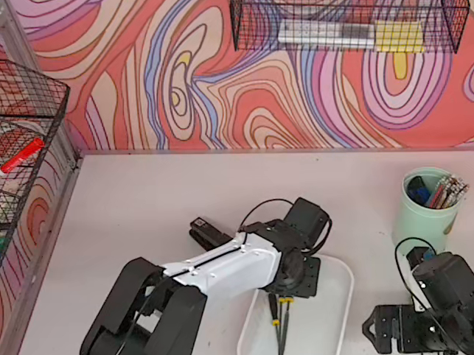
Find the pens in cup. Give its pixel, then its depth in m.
(450, 188), 0.918 m
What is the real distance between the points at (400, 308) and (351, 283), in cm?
20.5
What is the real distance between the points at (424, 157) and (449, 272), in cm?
61.3
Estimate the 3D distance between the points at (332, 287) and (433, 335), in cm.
32.7
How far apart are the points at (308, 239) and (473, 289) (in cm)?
25.9
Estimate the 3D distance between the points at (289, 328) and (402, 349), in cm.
27.2
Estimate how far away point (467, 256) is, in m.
1.050
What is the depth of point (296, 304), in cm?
97.9
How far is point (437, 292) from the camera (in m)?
0.659
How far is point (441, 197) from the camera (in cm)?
92.6
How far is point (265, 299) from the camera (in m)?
0.976
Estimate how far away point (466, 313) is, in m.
0.637
